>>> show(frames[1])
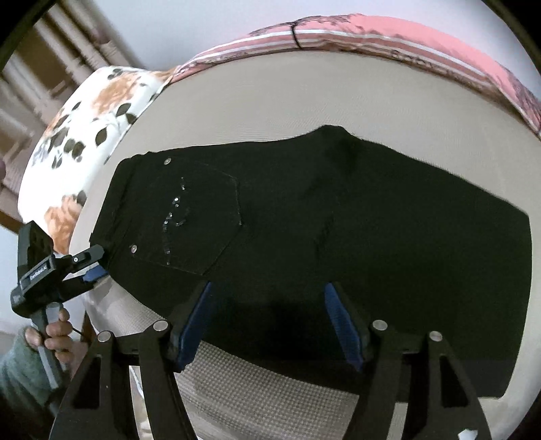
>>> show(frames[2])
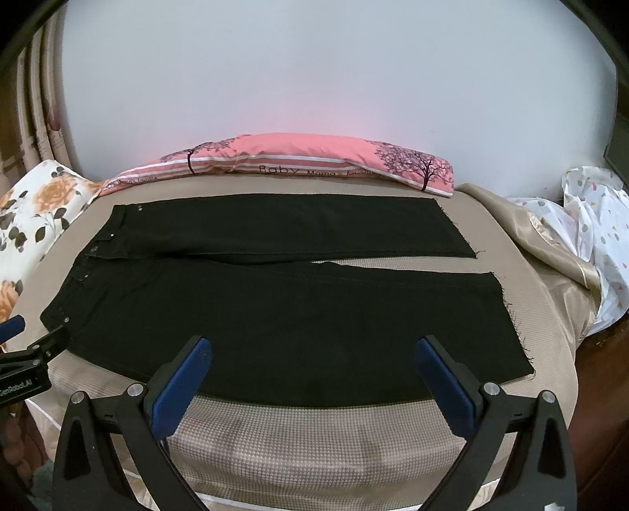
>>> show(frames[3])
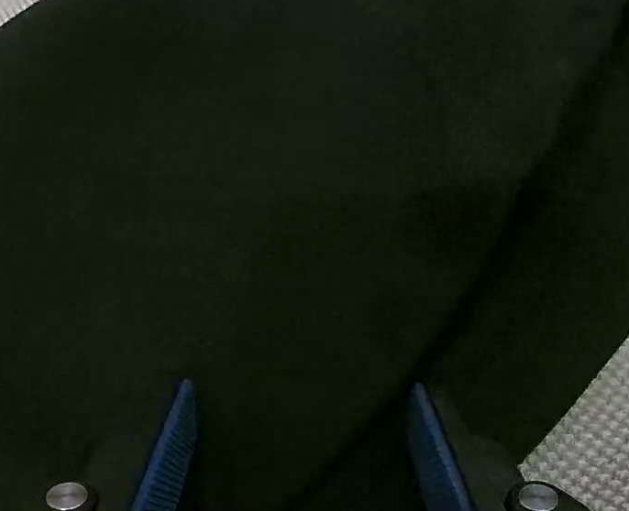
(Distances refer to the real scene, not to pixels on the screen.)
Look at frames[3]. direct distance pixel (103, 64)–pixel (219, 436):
10.7 centimeters
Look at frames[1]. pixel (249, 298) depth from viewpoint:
16.0 centimeters
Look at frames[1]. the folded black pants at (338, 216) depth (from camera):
16.7 centimeters
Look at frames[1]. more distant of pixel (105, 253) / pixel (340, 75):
pixel (340, 75)
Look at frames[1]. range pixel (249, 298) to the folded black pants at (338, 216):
9.8 centimeters
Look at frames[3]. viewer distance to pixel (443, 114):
14.3 centimeters
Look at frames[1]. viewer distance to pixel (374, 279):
14.0 centimeters
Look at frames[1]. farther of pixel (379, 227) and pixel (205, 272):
pixel (205, 272)
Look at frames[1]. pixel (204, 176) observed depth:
21.2 centimeters
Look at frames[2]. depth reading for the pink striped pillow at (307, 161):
49.9 centimeters
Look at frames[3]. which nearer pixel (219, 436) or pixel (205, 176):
pixel (219, 436)
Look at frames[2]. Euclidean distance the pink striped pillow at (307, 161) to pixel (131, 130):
71.2 centimeters
